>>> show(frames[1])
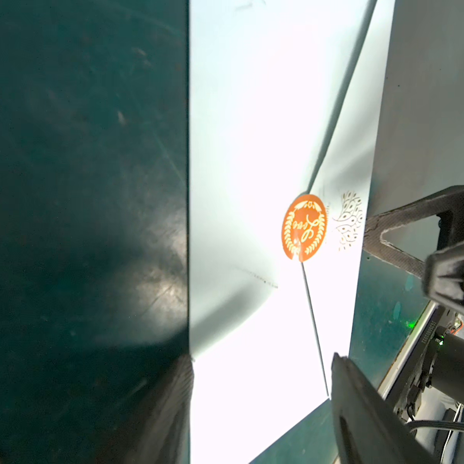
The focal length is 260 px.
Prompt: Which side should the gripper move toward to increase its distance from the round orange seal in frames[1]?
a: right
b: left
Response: b: left

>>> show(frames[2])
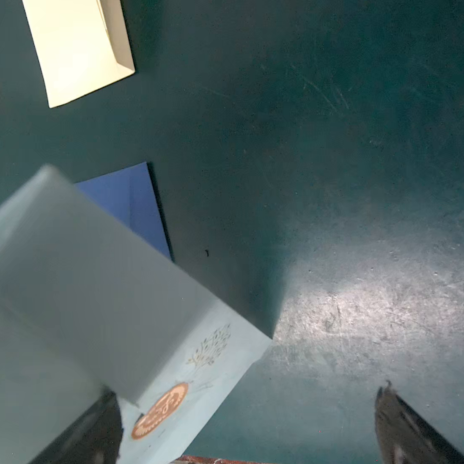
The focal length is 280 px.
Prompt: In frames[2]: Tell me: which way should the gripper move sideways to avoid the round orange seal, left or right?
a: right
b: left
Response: a: right

